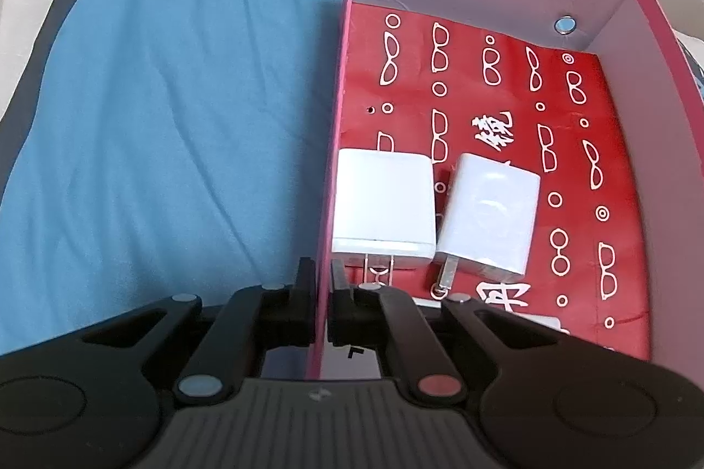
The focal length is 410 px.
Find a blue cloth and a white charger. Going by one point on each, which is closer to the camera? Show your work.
Blue cloth: pixel (170, 164), depth ≈ 22.7 cm
White charger: pixel (383, 206), depth ≈ 18.2 cm
Compare the depths: 18.2 < 22.7
Answer: white charger
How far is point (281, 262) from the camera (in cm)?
21.3
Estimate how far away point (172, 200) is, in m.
0.219
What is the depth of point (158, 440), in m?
0.046
